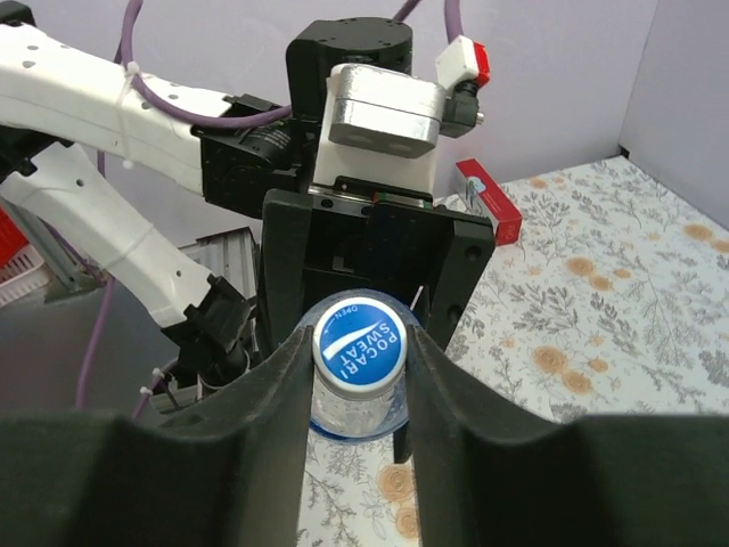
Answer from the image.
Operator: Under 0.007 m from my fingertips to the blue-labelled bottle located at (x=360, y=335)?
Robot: no
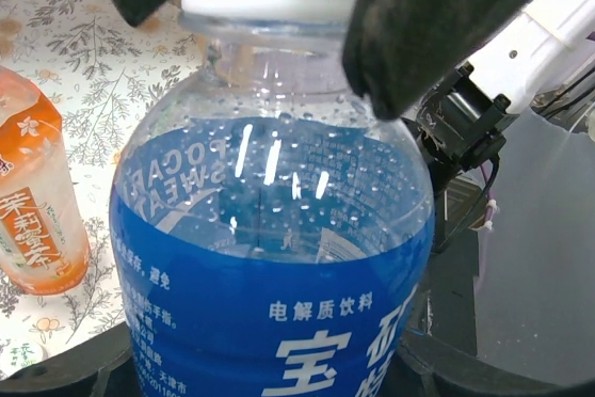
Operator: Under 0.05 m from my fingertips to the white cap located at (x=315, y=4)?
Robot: no
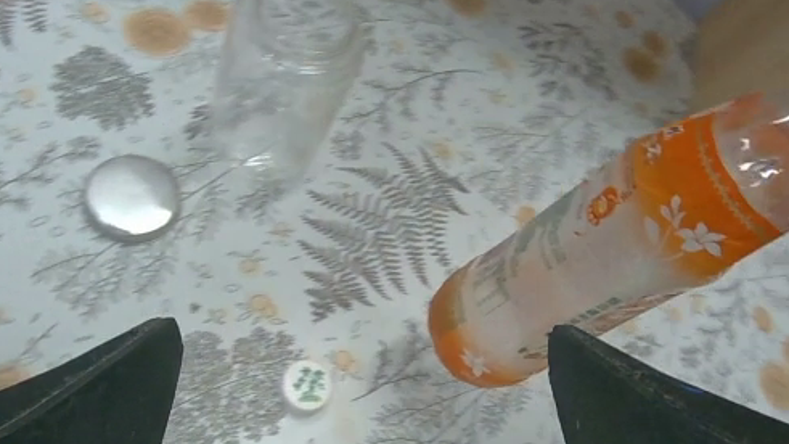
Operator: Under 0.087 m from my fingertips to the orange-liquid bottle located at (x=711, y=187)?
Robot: no
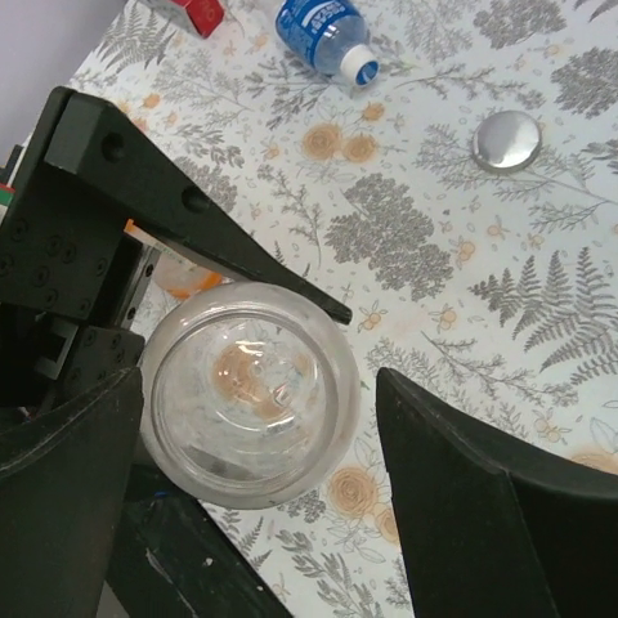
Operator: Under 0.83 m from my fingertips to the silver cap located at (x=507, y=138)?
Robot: yes
